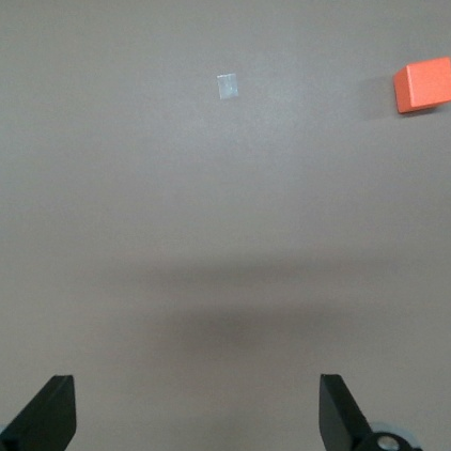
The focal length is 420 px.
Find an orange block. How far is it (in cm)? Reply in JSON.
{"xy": [424, 83], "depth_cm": 47.6}
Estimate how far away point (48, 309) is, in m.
0.596
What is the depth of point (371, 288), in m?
0.554
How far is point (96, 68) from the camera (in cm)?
54.5
